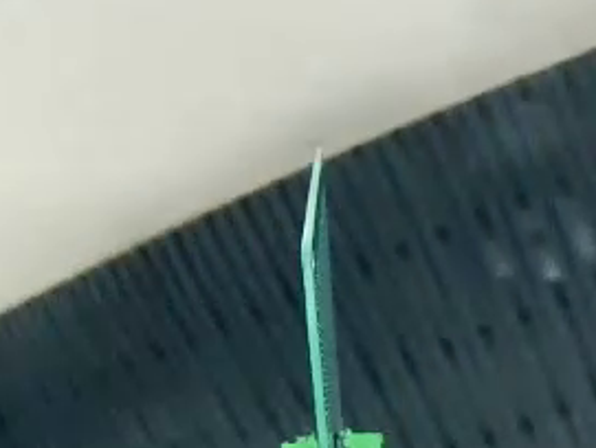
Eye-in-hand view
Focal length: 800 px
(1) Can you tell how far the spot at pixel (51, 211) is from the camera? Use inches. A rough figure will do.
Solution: 13 in
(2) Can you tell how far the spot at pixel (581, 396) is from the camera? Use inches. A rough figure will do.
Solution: 11 in
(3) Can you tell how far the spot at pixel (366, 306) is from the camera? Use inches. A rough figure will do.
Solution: 12 in
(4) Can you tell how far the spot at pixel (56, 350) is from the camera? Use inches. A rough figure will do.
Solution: 13 in
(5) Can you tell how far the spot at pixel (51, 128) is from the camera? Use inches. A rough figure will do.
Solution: 13 in
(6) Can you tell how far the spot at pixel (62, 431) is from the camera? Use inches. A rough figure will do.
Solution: 13 in
